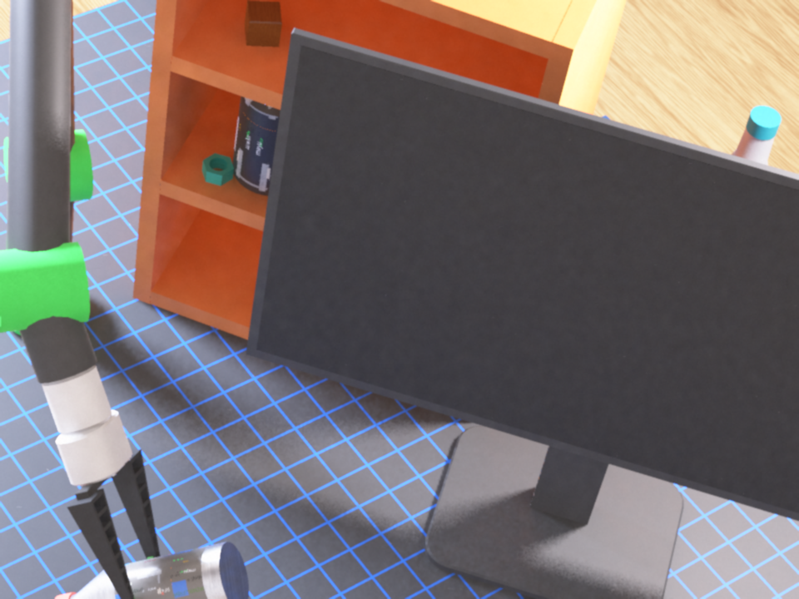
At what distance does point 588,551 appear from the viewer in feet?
6.537

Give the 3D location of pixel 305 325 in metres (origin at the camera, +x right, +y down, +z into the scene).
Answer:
(-0.081, 0.023, 1.904)

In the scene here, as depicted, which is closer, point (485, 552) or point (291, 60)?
point (291, 60)

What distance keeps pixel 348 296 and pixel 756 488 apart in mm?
392

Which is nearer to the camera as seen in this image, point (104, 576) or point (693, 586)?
point (104, 576)

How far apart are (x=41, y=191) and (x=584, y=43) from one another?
0.463m

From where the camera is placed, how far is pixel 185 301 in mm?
2111

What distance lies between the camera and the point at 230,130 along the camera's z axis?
205.7 cm

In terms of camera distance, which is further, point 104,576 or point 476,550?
point 476,550

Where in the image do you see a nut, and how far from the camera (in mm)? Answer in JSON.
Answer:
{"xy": [219, 164], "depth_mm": 2017}

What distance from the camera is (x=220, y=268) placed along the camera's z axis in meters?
2.147

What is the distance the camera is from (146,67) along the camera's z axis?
234.6cm

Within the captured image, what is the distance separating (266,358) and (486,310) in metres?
0.229

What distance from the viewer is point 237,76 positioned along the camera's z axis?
74.10 inches

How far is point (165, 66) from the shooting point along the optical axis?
1898mm

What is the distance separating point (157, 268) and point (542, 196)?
0.519 meters

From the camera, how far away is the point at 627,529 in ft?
6.613

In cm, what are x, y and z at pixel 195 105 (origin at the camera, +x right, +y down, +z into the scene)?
(-18.9, -17.9, 202.5)
